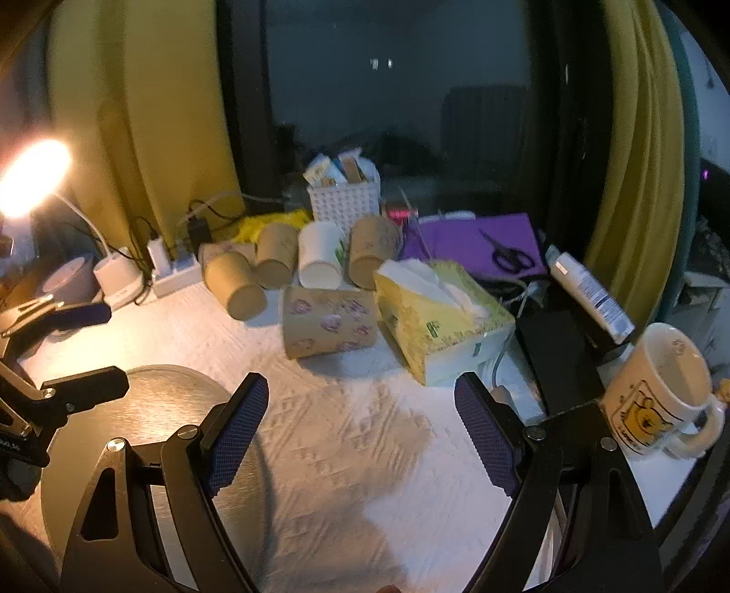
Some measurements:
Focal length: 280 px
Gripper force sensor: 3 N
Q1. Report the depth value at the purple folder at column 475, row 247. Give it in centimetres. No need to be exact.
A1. ~36 cm

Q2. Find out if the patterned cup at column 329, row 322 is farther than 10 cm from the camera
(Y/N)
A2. Y

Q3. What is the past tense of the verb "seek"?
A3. The past tense of "seek" is "sought".

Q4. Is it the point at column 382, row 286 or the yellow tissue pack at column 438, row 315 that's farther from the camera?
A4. the point at column 382, row 286

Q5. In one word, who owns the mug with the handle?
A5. Unknown

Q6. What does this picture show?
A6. A cluttered table by a dark window holds paper cups, tissues, a mug and a lit lamp, with black gripper jaws in the foreground.

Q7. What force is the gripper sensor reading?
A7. 3 N

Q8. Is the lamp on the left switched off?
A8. No, it's lit.

